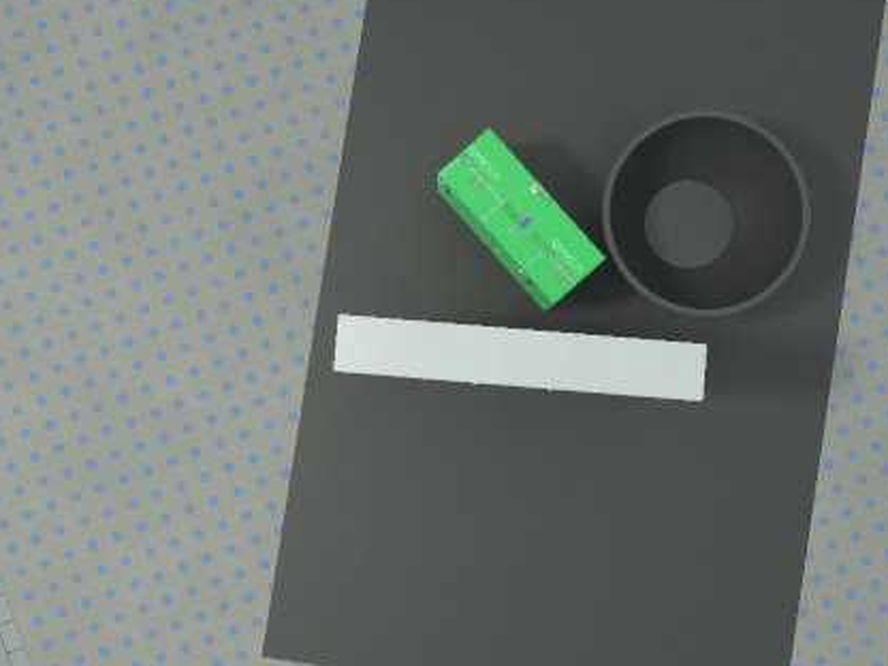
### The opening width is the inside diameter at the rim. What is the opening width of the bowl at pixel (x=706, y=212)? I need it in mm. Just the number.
88

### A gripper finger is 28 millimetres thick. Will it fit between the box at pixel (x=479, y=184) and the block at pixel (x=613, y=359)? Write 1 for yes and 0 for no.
0

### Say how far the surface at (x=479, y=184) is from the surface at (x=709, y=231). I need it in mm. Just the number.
127

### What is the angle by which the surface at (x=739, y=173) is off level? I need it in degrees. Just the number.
52

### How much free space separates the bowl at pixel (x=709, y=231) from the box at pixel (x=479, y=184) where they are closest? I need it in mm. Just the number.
4

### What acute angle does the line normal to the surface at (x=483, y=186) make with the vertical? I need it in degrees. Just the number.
0

